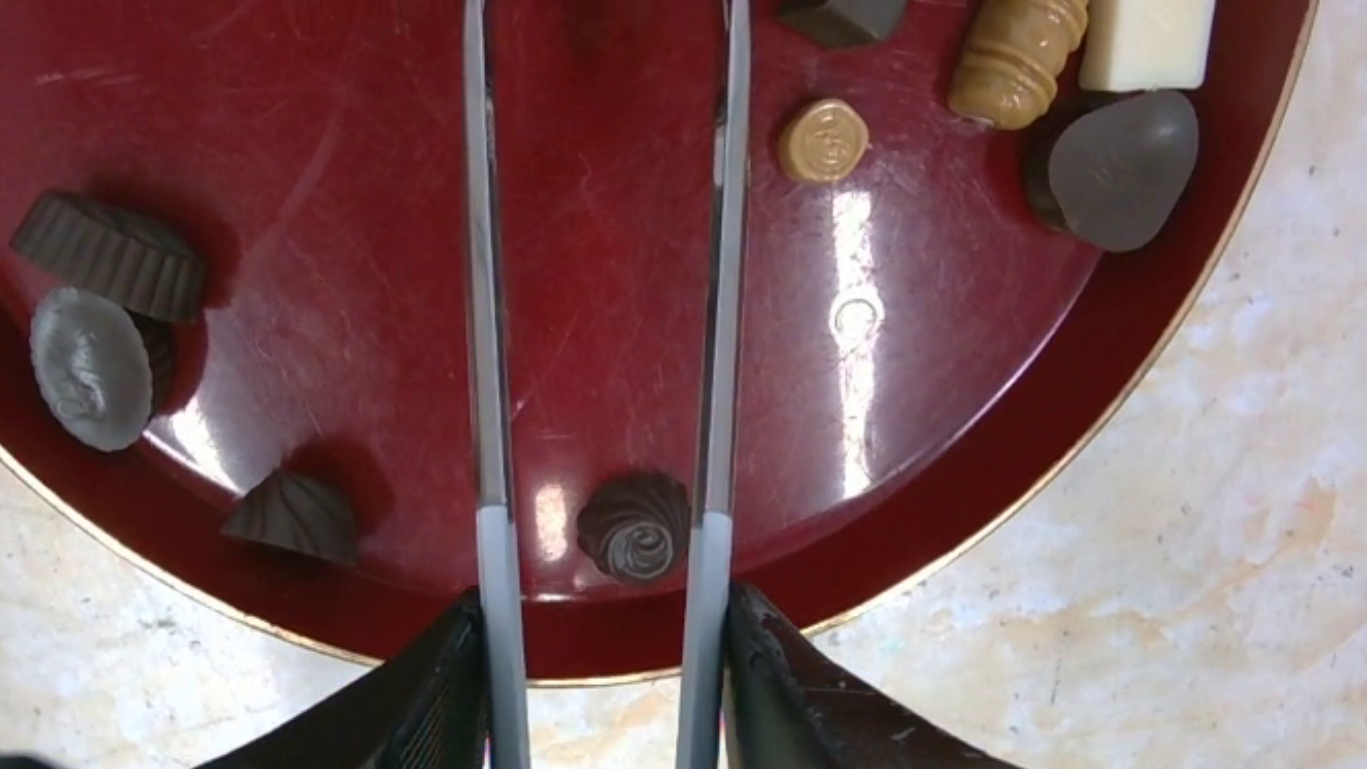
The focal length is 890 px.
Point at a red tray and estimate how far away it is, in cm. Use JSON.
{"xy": [250, 114], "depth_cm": 19.1}
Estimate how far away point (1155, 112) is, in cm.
18.8
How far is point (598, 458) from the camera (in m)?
0.22
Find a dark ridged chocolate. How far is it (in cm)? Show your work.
Position in the image: (99, 244)
Endpoints: (97, 293), (132, 214)
Size in the image = sqrt((132 - 97)^2 + (293 - 214)^2) = 86 px
Actual size: about 1.8 cm
Distance from the camera = focal length * actual size / size in the image = 890 * 1.8 / 86 = 18.6 cm
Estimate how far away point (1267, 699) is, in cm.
26.7
